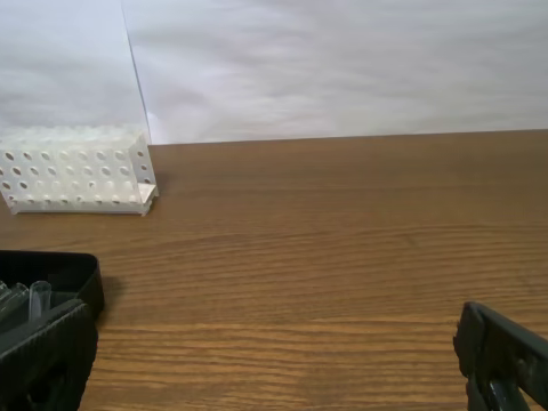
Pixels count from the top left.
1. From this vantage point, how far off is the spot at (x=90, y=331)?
About 9.7 cm.
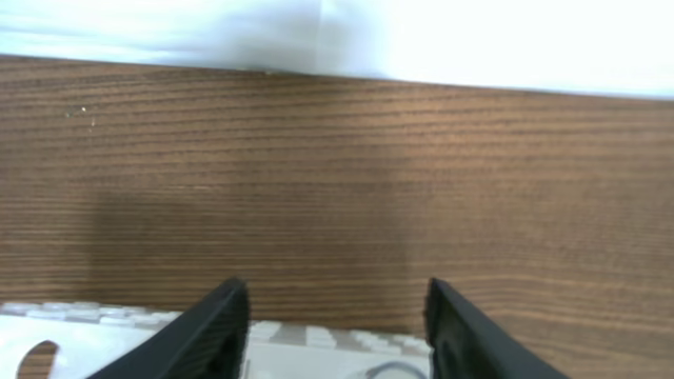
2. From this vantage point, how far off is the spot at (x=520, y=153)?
About 23.7 cm.
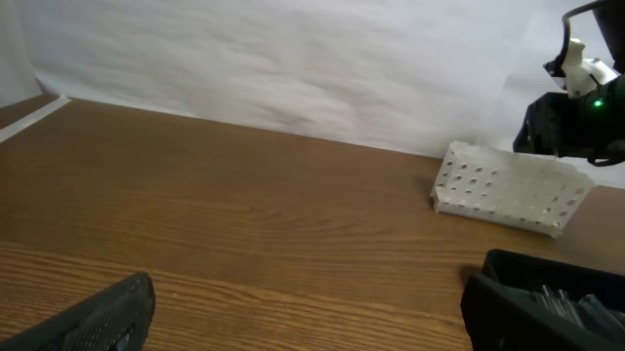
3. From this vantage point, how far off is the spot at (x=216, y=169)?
About 48.3 cm.
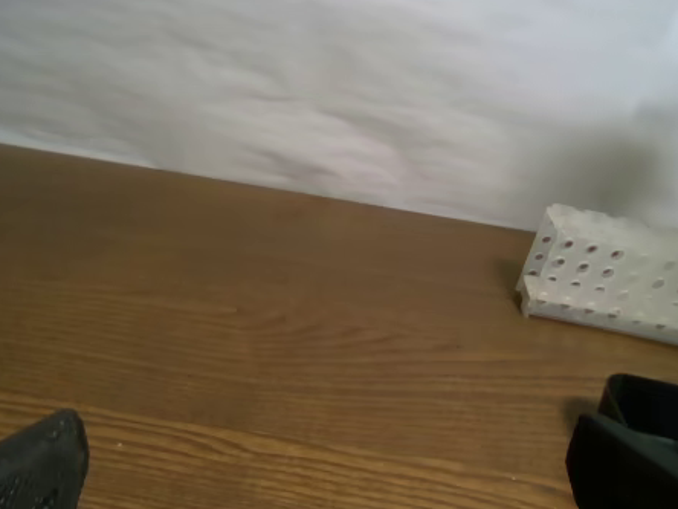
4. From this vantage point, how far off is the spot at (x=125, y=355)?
About 34.4 cm.
